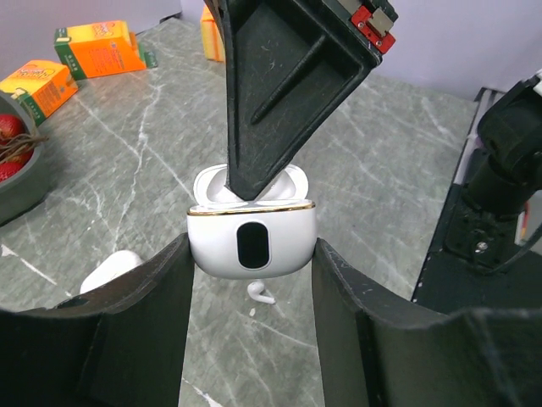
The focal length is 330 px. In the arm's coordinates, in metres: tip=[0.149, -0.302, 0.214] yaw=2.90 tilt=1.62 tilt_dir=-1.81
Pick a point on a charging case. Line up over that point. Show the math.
Charging case: pixel (262, 237)
Spot straight below the gripper: (261, 373)
Gap right in the picture ≈ 0.003 m
Gap up in the picture ≈ -0.011 m (as if seen from straight overhead; perspective puts the point's pixel above the landing spot)
Picture right, in the arm's axes = (cos(yaw), sin(yaw)) = (cos(2.90), sin(2.90)) = (-0.971, 0.239)
Picture up, in the arm's axes = (-sin(yaw), cos(yaw)) = (-0.239, -0.971)
Move = gap right × picture right + gap up × picture up = 0.003 × (-0.971, 0.239) + (-0.011) × (-0.239, -0.971) = (0.000, 0.011) m
Target = tip + move = (0.149, -0.302) + (0.000, 0.011) = (0.149, -0.291) m
Distance to move = √(0.000² + 0.011²) = 0.011 m
Lined up before moving (within 0.02 m)? 0.011 < 0.02, so yes
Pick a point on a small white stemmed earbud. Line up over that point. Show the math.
Small white stemmed earbud: pixel (257, 287)
Spot straight below the gripper: (261, 373)
Gap right in the picture ≈ -0.007 m
Gap up in the picture ≈ 0.079 m
Picture right, in the arm's axes = (cos(yaw), sin(yaw)) = (cos(2.90), sin(2.90)) = (-0.971, 0.239)
Picture up, in the arm's axes = (-sin(yaw), cos(yaw)) = (-0.239, -0.971)
Move = gap right × picture right + gap up × picture up = -0.007 × (-0.971, 0.239) + 0.079 × (-0.239, -0.971) = (-0.012, -0.078) m
Target = tip + move = (0.149, -0.302) + (-0.012, -0.078) = (0.137, -0.380) m
Distance to move = √((-0.012)² + (-0.078)²) = 0.079 m
Lined up before moving (within 0.02 m)? 0.079 ≥ 0.02, so no
